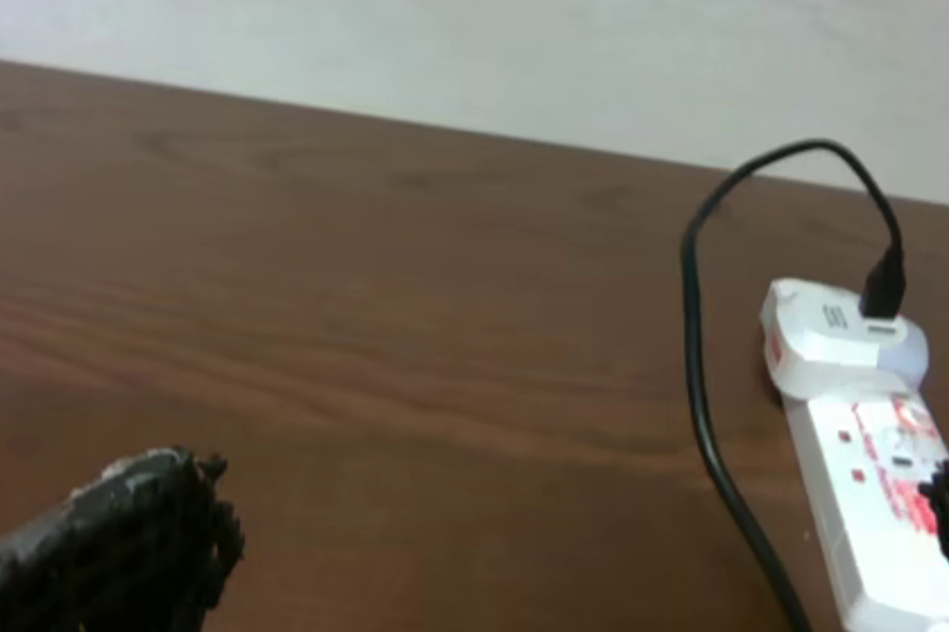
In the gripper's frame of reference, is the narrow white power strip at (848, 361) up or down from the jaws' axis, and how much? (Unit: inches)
For the arm to point straight at the narrow white power strip at (848, 361), its up/down shift in the gripper's frame is 4.7 inches down.
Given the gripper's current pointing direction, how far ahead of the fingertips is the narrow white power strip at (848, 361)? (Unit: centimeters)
The remaining forward travel before the fingers are even with the narrow white power strip at (848, 361) is 21.8 centimeters.
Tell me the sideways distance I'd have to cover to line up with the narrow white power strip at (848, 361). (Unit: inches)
Measured left/right from the fingertips, the narrow white power strip at (848, 361) sits 5.2 inches to the right.
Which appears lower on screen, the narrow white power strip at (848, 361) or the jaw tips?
In the photo, the jaw tips appear lower than the narrow white power strip at (848, 361).
